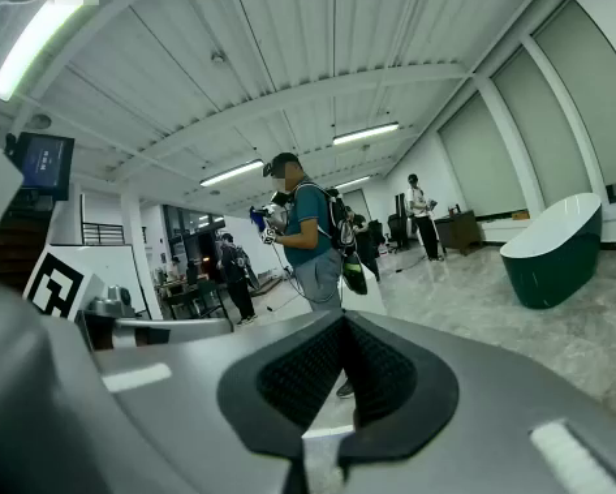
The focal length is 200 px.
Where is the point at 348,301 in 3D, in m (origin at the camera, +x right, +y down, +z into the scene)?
(0.399, 0.568, 2.001)

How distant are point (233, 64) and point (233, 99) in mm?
501

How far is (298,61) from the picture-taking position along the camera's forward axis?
1.54 meters

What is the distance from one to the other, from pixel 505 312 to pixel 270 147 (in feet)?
12.78

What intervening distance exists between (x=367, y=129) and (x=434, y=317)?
9.277ft

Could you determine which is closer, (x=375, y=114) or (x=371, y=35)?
(x=371, y=35)

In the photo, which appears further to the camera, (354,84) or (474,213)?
(474,213)

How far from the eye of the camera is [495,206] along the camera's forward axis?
7.926 feet

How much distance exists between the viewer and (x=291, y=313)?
3484 mm

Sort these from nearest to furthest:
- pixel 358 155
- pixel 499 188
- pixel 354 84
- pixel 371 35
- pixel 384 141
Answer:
pixel 371 35
pixel 354 84
pixel 499 188
pixel 384 141
pixel 358 155

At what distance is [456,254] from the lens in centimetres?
312.6

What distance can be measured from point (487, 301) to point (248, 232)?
5526mm

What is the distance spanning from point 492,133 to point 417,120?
1729 millimetres

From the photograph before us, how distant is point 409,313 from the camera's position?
2003 mm

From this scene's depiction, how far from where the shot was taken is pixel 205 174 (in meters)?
3.42

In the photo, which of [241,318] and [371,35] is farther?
[241,318]

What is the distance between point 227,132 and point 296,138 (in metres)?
1.19

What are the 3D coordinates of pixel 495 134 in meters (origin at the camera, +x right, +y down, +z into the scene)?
(2.787, -1.611, 1.835)

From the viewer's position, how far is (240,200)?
5230 mm

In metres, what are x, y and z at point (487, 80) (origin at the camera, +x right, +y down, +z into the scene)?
(2.472, -2.300, 1.439)

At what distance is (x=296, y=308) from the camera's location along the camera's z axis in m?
3.68

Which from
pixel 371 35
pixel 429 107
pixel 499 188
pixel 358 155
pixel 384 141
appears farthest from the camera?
pixel 358 155

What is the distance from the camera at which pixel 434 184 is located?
12.828 ft
